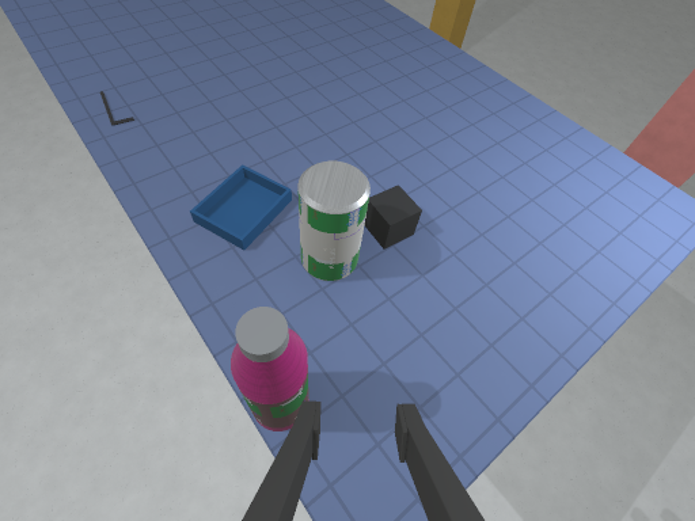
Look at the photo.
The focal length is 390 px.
The camera sees the cube at pixel (391,216) at a depth of 44 centimetres.
The depth at the bottle at pixel (270,368) is 24 centimetres.
For the can at pixel (331,219) versus the tray at pixel (242,206), the deeper object is the tray.
